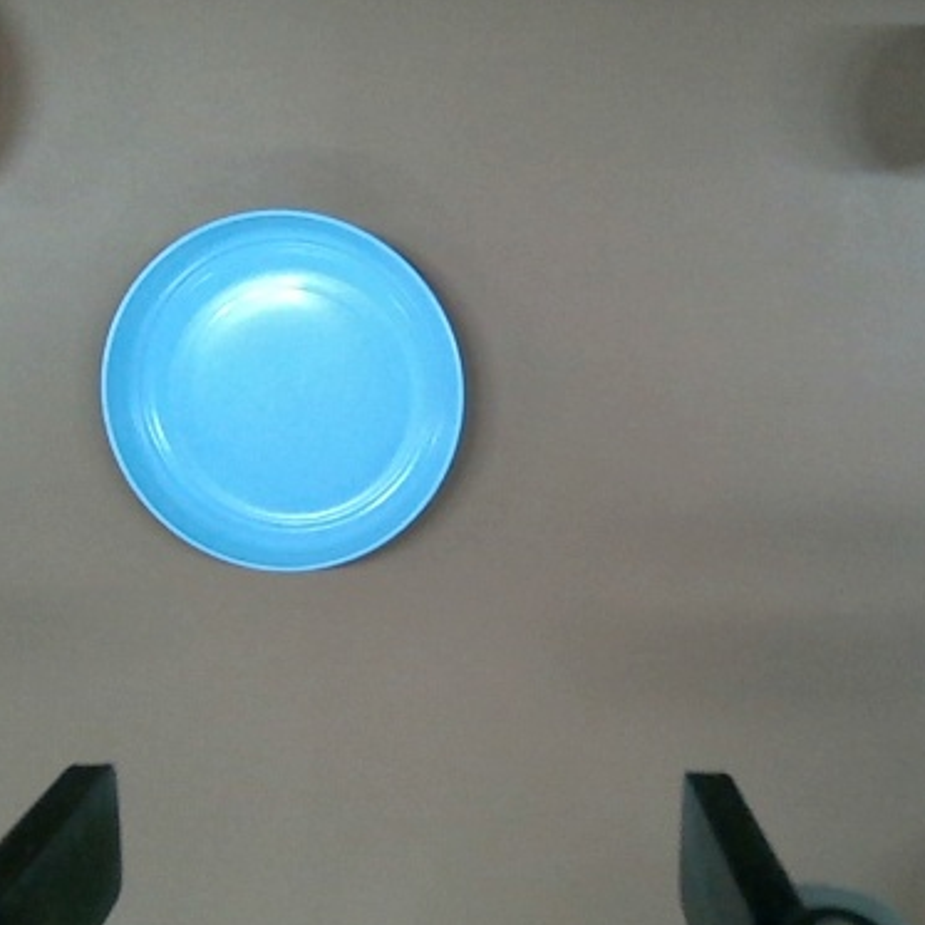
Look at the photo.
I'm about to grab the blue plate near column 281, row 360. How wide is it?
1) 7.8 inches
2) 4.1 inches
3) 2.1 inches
1) 7.8 inches

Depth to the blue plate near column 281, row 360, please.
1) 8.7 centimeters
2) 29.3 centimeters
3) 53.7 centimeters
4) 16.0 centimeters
3) 53.7 centimeters

